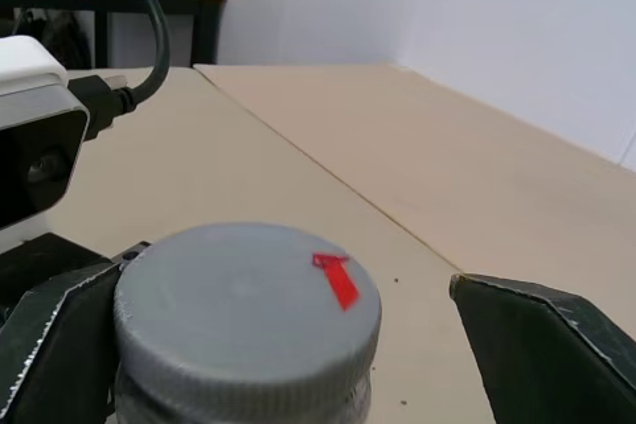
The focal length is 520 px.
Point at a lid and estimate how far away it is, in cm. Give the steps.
Location: (247, 303)
Endpoints: (115, 322), (378, 322)
Apparent span = 378 − 115 = 263 px
Physical span ≈ 4.4 cm
Distance = focal length × physical span ÷ apparent span = 520 × 4.4 ÷ 263 = 8.7 cm
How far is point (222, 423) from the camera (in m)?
0.076
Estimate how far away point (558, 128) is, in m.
0.698
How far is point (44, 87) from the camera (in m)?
0.127
